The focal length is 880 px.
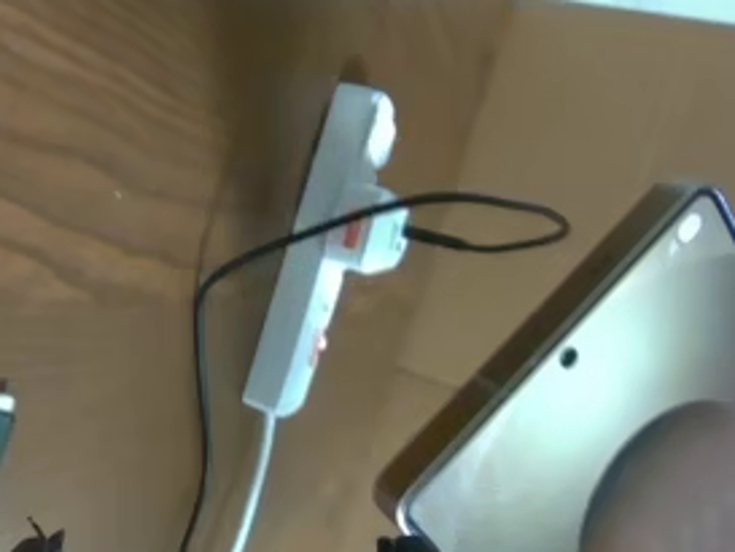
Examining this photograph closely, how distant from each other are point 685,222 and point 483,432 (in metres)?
0.05

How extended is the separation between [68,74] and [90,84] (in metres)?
0.01

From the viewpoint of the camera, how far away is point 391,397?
968 mm

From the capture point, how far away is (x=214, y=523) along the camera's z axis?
560 millimetres

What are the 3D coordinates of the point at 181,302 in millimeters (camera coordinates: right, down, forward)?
(-90, 13, 414)

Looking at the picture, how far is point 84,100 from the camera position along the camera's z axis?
0.962 feet

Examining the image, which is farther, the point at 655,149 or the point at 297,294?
the point at 655,149

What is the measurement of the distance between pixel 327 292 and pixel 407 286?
347 millimetres

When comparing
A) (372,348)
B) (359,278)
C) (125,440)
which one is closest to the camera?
(125,440)

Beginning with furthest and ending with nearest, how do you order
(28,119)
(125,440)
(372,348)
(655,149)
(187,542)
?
(655,149)
(372,348)
(187,542)
(125,440)
(28,119)

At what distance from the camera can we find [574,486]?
0.15m

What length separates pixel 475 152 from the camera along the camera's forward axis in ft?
3.10

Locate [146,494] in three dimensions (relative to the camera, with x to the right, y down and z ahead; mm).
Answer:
(-116, 114, 444)

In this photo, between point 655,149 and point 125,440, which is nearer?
point 125,440

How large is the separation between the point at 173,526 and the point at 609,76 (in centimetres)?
64.0

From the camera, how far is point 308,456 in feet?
2.40

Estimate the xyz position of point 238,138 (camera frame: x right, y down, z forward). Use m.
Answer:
(-0.064, -0.066, 0.420)

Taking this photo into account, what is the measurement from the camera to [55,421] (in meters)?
0.34

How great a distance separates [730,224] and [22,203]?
0.21 metres

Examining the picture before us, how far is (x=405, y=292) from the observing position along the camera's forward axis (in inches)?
34.75

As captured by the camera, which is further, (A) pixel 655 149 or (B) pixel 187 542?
(A) pixel 655 149

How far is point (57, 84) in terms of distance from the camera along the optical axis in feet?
0.91

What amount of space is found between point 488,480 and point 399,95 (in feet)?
1.77
